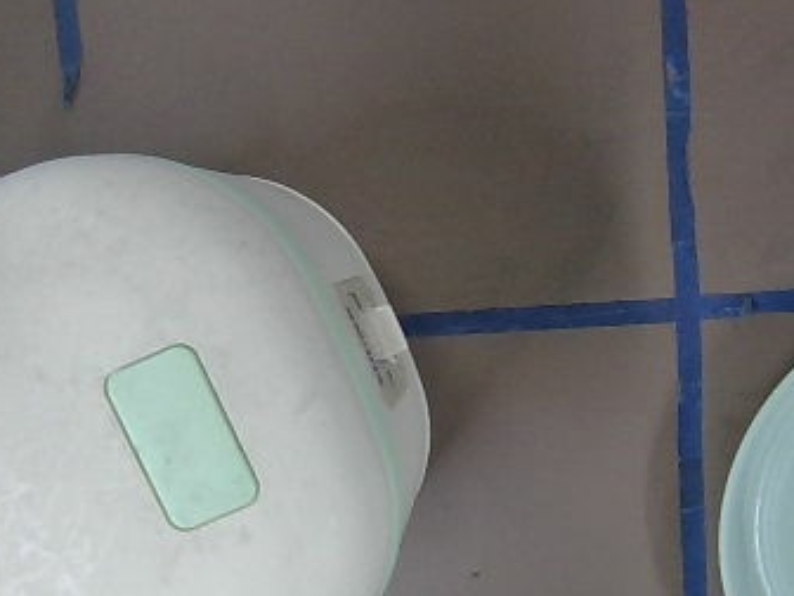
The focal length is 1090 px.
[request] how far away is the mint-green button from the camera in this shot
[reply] 278 millimetres.
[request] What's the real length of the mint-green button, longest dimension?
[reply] 45 millimetres.
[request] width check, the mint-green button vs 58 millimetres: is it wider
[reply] No.
